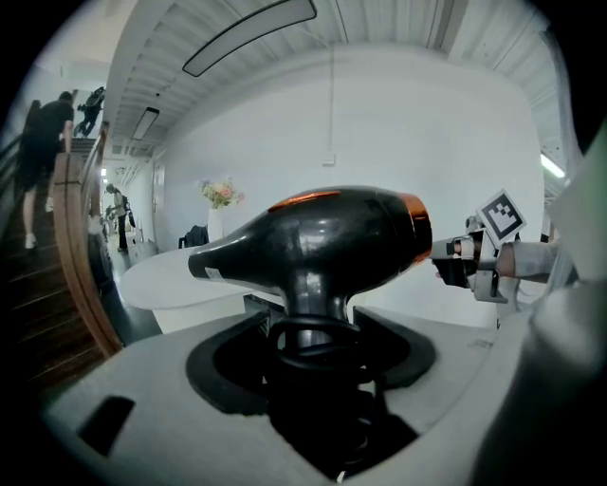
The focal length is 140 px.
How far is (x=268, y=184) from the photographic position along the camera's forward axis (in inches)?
43.46

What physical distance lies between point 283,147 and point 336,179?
510 mm

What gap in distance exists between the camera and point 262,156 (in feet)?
3.55

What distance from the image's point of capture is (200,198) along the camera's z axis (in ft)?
4.87

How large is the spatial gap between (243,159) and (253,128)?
30.9 centimetres

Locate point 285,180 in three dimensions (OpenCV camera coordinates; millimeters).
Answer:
(-160, -468, 1045)

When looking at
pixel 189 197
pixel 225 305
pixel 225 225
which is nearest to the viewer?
pixel 225 305

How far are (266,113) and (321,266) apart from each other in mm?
1499

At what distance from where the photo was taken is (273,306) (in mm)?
1317

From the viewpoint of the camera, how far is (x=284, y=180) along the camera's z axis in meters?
1.05

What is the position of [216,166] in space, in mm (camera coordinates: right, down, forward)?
(-964, -814, 1300)

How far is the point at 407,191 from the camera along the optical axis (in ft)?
2.48

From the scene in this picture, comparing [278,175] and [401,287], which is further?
[278,175]

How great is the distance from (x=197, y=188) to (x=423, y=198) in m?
2.25

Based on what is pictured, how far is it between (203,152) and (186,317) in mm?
1888

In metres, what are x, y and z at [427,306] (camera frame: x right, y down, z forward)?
(0.830, 0.442, 0.757)

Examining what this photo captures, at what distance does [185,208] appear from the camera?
1665 mm

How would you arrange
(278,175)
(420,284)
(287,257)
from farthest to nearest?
(278,175), (420,284), (287,257)

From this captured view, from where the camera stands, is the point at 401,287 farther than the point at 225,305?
Yes

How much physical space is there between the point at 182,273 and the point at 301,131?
115.2 cm

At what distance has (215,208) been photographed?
0.64m

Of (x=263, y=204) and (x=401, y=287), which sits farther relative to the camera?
(x=263, y=204)

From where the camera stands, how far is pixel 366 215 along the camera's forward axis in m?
0.10
